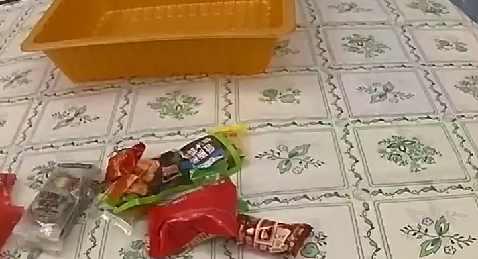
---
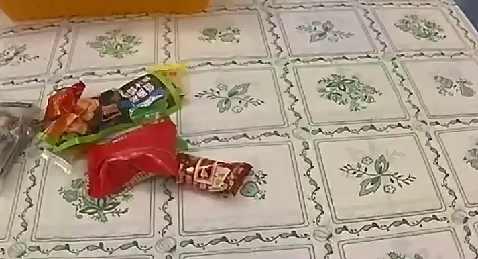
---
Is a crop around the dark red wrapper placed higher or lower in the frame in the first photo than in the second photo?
lower
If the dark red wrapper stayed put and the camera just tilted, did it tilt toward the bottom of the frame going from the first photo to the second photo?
yes
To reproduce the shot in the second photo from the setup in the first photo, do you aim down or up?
down
